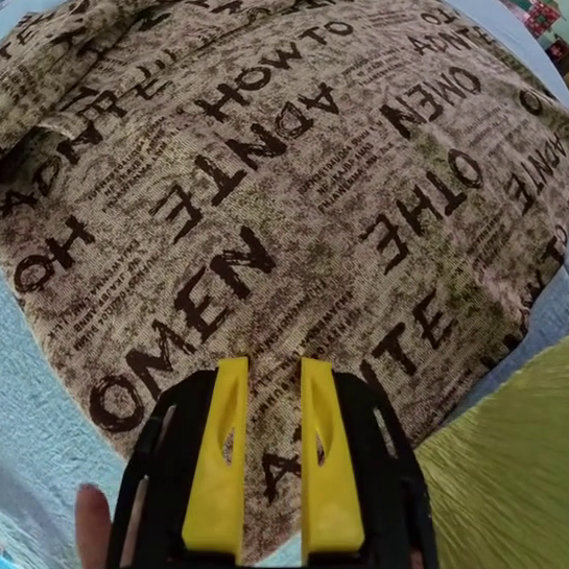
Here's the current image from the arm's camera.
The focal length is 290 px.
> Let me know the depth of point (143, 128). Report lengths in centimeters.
It's about 26.4 centimeters away.
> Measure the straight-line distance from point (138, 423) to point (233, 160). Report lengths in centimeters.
Close to 24.9 centimeters.
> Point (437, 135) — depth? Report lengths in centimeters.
29.6 centimeters or so.
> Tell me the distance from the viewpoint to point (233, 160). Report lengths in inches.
Roughly 10.4 inches.
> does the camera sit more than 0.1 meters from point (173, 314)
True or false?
true
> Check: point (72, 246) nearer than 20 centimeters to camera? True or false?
false
